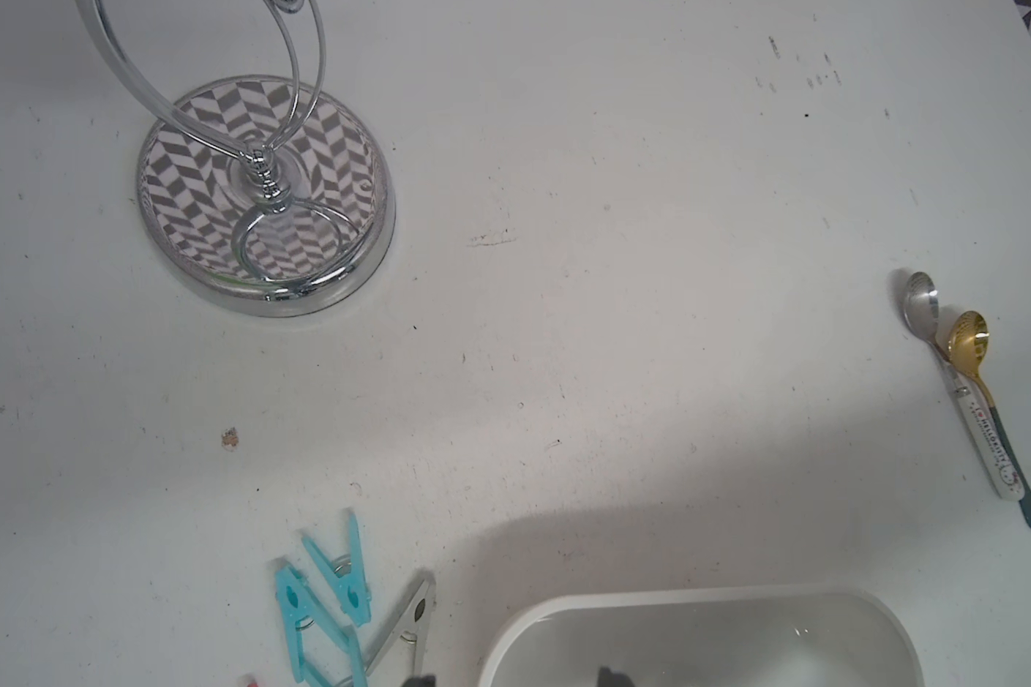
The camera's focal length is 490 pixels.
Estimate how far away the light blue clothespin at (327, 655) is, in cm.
25.9
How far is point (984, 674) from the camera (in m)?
0.35
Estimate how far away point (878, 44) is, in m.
0.48
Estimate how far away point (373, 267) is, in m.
0.33
